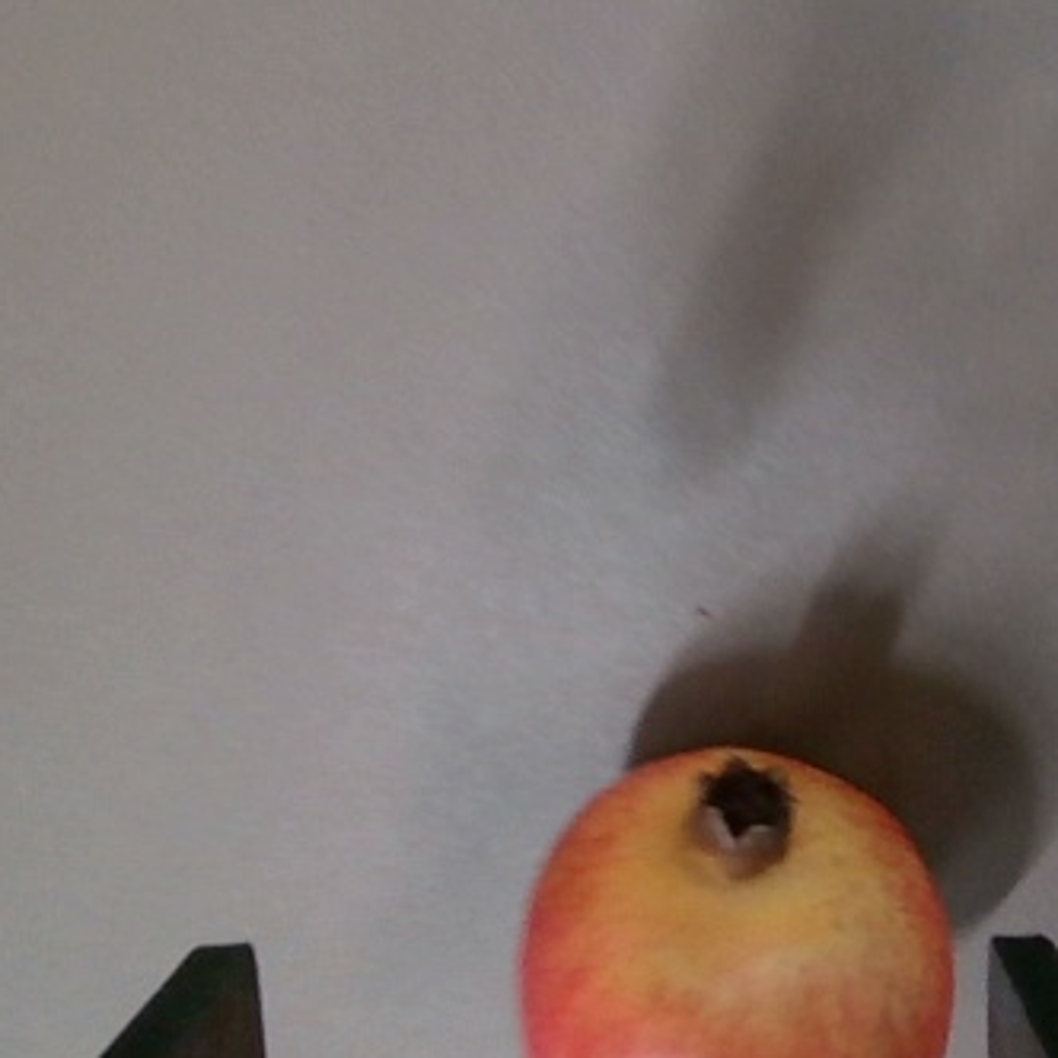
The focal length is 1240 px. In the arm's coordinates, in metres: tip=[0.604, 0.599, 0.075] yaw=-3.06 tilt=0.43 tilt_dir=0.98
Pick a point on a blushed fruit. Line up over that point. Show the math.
Blushed fruit: at (740, 970)
Spot straight below the gripper: (686, 830)
Error right in the image ≈ 0.012 m
Error up in the image ≈ -0.012 m
Image right, in the arm's axes = (cos(yaw), sin(yaw)) = (cos(-3.06), sin(-3.06)) = (-0.997, -0.082)
Image up, in the arm's axes = (-sin(yaw), cos(yaw)) = (0.082, -0.997)
Move = error right * image right + error up * image up = 0.012 * (-0.997, -0.082) + (-0.012) * (0.082, -0.997) = (-0.013, 0.011) m
Target = tip + move = (0.604, 0.599) + (-0.013, 0.011) = (0.591, 0.610) m
Length of the move = sqrt((-0.013)^2 + 0.011^2) = 0.017 m
Lined up before the move (within 0.02 m)? 0.017 < 0.02, so yes
